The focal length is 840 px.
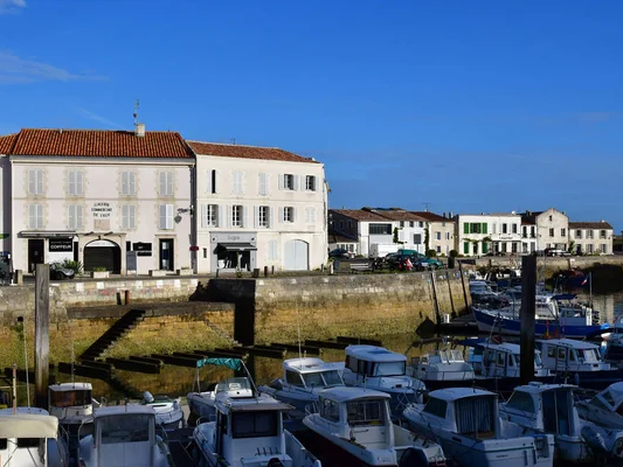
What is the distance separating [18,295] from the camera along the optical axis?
112ft

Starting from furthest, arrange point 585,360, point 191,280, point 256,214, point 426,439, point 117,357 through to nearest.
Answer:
point 256,214
point 191,280
point 117,357
point 585,360
point 426,439

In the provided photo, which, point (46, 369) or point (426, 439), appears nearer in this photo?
point (426, 439)

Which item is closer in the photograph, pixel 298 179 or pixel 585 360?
pixel 585 360

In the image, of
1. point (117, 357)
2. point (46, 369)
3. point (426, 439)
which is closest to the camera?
point (426, 439)

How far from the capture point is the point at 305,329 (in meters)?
42.0

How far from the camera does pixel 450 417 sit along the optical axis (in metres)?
19.6

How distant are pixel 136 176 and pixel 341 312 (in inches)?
549

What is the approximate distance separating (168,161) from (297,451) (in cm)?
3230

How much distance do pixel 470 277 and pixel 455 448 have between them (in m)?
56.5

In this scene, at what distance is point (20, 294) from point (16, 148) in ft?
46.7

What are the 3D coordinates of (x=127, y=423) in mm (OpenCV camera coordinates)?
(-3778, 3910, 17276)

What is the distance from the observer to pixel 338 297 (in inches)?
1725

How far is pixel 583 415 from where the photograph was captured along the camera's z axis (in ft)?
72.4

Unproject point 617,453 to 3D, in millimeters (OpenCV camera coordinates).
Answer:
(7081, 5096, 19621)

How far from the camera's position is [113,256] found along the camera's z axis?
47.1 m

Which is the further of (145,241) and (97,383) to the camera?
(145,241)

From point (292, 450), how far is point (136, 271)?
30964 millimetres

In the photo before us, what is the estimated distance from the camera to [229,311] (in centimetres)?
3997

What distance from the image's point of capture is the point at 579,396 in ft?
78.7

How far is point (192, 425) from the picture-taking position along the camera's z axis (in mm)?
23894

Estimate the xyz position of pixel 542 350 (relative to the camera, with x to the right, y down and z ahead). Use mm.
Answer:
(8496, 4314, 31102)

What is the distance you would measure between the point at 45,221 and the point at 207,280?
10413 mm
